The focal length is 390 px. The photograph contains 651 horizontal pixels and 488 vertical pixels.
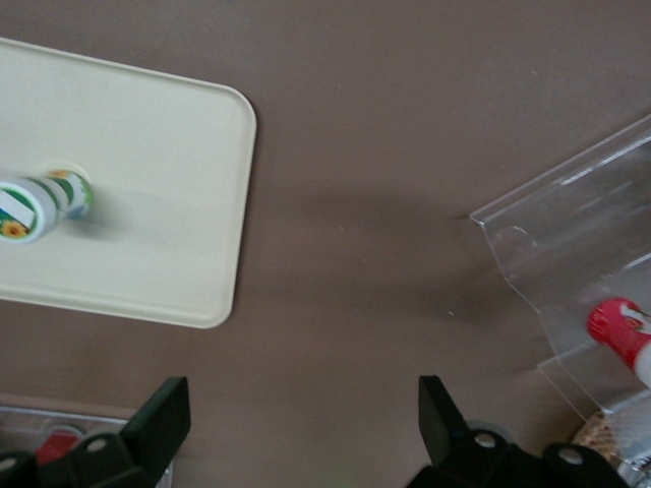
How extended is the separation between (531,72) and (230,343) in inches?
17.57

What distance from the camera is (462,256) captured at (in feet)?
1.494

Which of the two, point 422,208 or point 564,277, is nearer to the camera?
point 422,208

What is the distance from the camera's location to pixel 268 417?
515 mm

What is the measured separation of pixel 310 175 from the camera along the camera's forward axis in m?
0.416

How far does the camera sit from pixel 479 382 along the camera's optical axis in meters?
0.516

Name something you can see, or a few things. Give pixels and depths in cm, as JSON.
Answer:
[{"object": "tray", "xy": [164, 194], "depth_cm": 41.3}]

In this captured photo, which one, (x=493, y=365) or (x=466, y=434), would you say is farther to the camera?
(x=493, y=365)

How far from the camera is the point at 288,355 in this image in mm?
486

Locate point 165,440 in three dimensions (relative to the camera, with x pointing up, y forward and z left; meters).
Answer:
(-0.060, 0.119, 0.050)

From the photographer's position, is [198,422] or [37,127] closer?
[37,127]

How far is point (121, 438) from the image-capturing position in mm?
101

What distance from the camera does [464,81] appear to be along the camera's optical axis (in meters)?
0.393

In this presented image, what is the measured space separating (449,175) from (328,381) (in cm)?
29.4

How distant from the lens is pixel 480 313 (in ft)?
1.580

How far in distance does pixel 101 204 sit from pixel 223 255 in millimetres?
137

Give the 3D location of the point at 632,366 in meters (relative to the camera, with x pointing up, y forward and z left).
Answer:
(-0.104, 0.330, -0.256)

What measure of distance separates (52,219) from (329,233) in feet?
0.862
